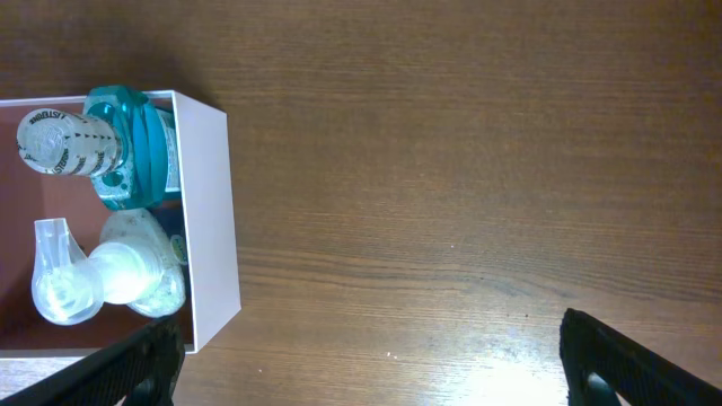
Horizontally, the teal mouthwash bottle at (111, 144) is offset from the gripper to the left.
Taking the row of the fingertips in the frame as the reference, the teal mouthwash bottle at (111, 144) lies above it.
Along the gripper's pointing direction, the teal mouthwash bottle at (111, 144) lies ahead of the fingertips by 0.122 meters.
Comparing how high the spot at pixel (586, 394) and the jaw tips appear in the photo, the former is lower.
